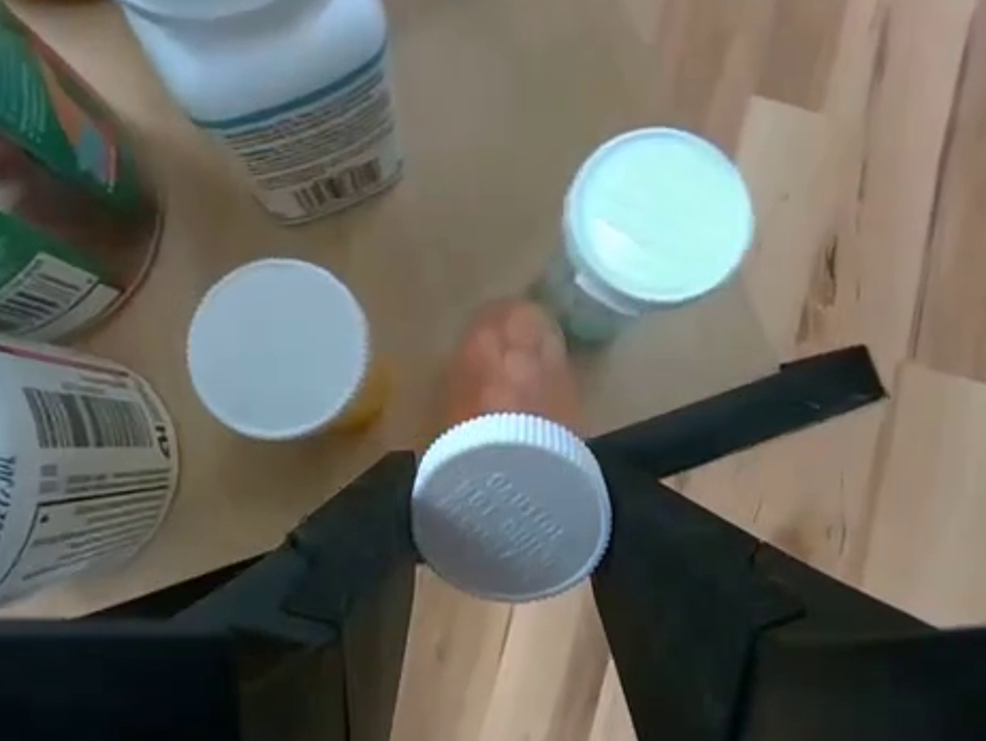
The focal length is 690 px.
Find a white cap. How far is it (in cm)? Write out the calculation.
Pixel: (509, 498)
Endpoints: (412, 508), (609, 508)
Size in the image = 609 − 412 = 197 px
Real size ≈ 2.4 cm
Distance from the camera = focal length × real size ÷ size in the image = 690 × 2.4 ÷ 197 = 8.4 cm
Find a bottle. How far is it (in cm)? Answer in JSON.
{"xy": [265, 43], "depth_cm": 9.4}
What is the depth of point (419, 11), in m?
0.166
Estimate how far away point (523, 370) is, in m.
0.143
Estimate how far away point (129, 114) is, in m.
0.163
